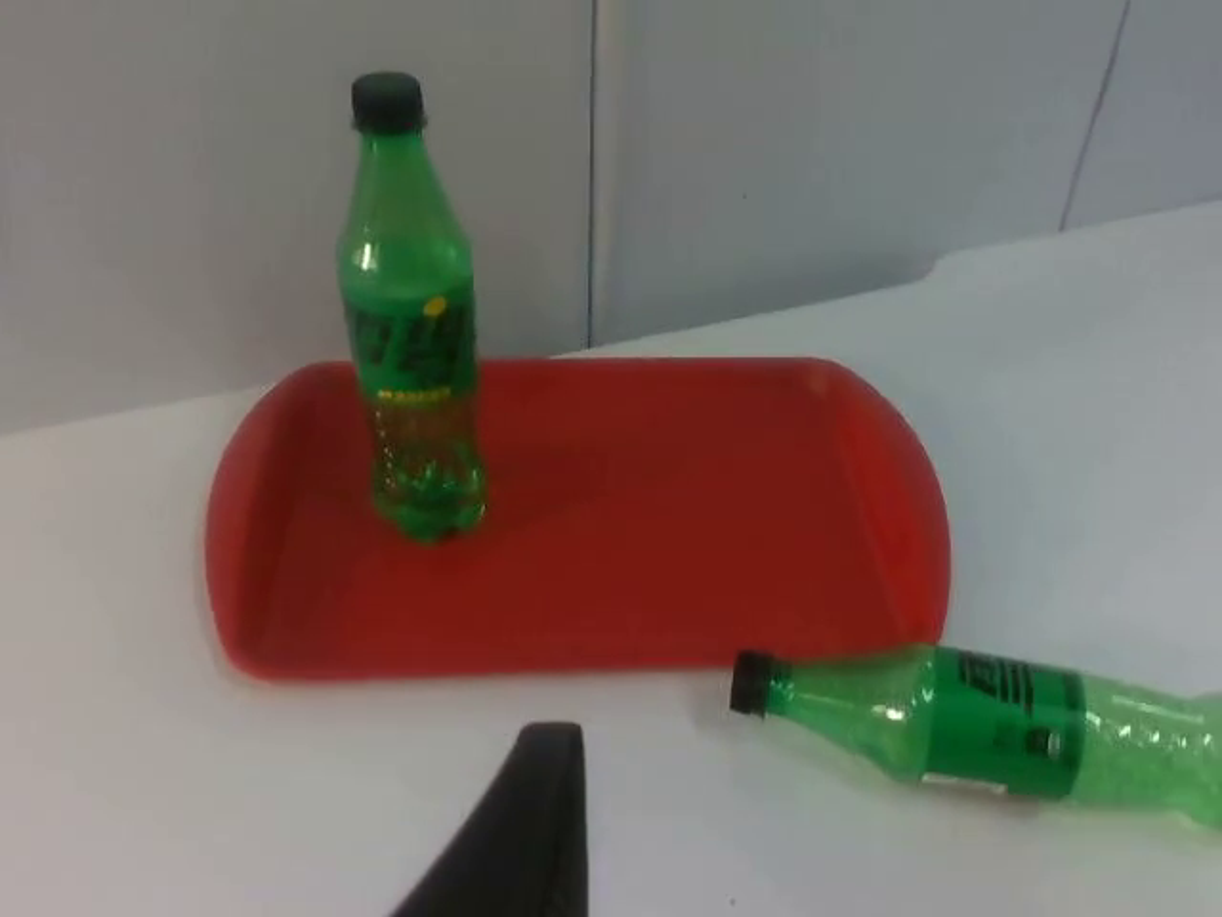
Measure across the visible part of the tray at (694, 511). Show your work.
True span ≈ 37.8 cm
Edge pixels: (206, 523), (943, 513)
Apparent span = √((943 − 206)² + (523 − 513)²) = 737 px
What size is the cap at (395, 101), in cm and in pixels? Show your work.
True span ≈ 2.9 cm
Edge pixels: (352, 107), (422, 99)
Apparent span = √((422 − 352)² + (107 − 99)²) = 70 px
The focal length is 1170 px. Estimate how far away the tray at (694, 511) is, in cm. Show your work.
Distance from the camera = focal length × true span ÷ apparent span = 1170 × 37.8 ÷ 737 = 60.0 cm
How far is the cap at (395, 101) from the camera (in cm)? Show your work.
Distance from the camera = focal length × true span ÷ apparent span = 1170 × 2.9 ÷ 70 = 48.5 cm
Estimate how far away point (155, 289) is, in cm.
66.8
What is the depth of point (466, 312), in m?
0.547
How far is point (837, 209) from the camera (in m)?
0.825
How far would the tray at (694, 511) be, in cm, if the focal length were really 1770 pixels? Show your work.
Distance from the camera = focal length × true span ÷ apparent span = 1770 × 37.8 ÷ 737 = 90.8 cm
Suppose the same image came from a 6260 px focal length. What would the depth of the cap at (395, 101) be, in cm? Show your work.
Distance from the camera = focal length × true span ÷ apparent span = 6260 × 2.9 ÷ 70 = 259.3 cm
